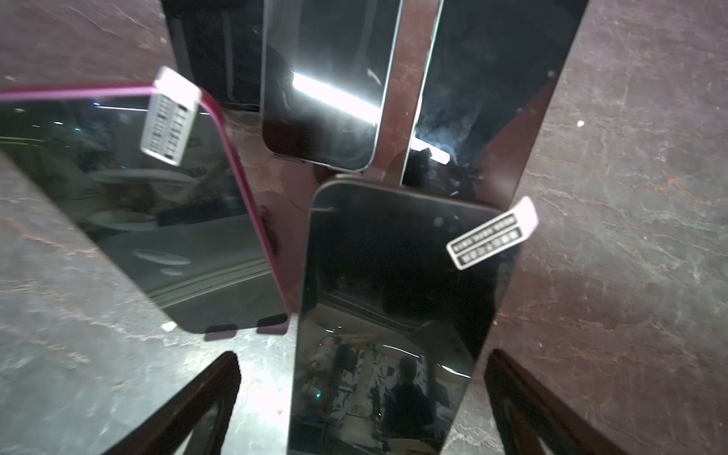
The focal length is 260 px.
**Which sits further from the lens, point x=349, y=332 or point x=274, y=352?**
Point x=274, y=352

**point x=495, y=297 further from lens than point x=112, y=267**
No

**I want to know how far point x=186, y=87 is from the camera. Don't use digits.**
Seventy-seven millimetres

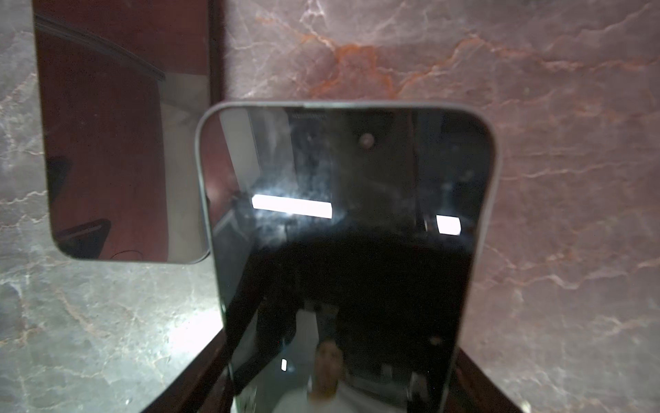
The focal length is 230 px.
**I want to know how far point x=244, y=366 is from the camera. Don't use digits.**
Seventy millimetres

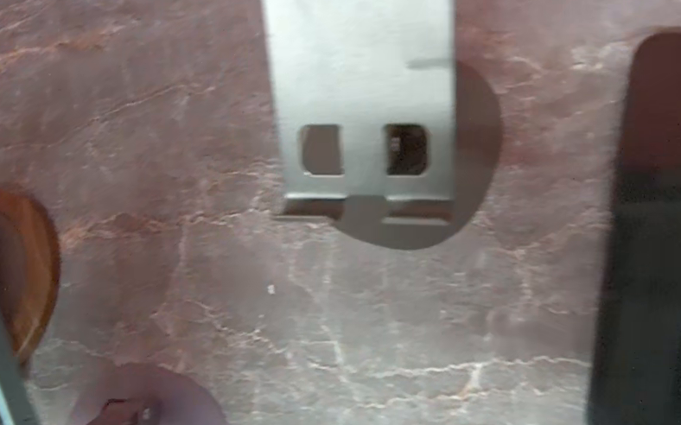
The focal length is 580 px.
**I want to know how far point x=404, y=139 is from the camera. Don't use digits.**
One hundred ninety-one millimetres

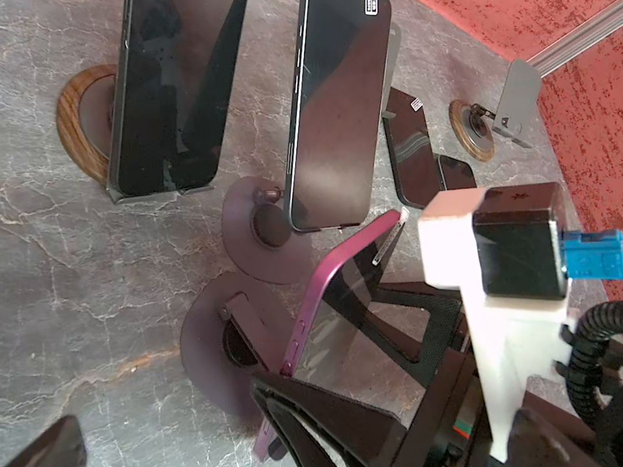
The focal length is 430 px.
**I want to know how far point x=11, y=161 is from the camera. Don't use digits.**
Two hundred forty-two millimetres

